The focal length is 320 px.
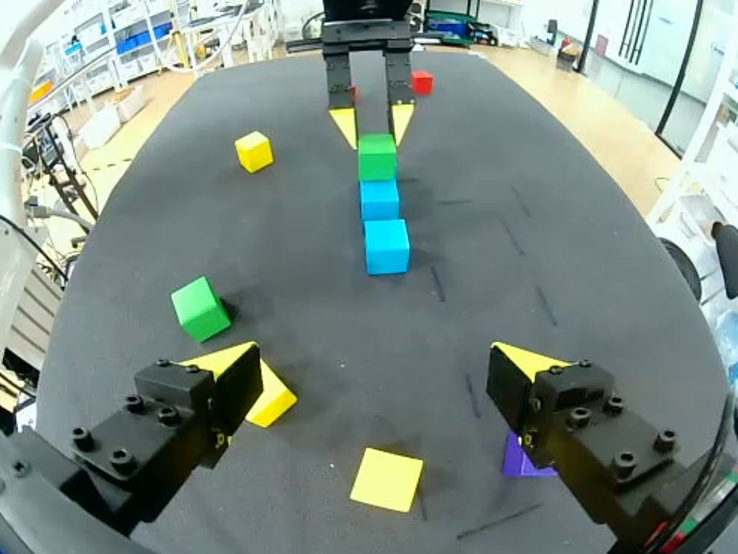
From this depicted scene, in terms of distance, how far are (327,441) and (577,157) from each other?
44.3 centimetres

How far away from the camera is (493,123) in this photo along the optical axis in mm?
384

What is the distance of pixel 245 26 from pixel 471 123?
2735 millimetres

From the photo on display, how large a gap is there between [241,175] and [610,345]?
0.40 meters

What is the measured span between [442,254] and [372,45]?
0.19 meters

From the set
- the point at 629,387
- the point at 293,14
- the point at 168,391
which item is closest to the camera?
the point at 168,391

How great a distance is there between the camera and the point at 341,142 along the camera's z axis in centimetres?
35.0

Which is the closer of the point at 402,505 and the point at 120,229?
the point at 402,505

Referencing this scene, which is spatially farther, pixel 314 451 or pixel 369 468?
pixel 314 451

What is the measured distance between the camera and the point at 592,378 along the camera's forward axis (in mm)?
61

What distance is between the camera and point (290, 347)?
20.8cm

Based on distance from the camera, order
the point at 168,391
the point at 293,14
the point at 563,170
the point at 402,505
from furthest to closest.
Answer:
the point at 293,14
the point at 563,170
the point at 402,505
the point at 168,391

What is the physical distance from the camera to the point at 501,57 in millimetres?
2919

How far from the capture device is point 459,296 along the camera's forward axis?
23.0 cm

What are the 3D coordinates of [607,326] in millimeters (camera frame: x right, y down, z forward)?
(196, 48, 207)

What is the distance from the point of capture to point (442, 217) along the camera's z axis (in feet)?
0.91

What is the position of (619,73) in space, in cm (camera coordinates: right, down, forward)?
(306.5, -237.3, 231.2)

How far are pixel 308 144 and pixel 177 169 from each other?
17.6 cm

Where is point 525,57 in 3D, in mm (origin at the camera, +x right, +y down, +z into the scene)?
(2054, -2842, 3028)

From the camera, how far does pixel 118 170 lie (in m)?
1.65

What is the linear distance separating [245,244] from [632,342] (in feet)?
1.14

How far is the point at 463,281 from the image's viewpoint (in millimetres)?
238

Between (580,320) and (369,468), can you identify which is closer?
(369,468)
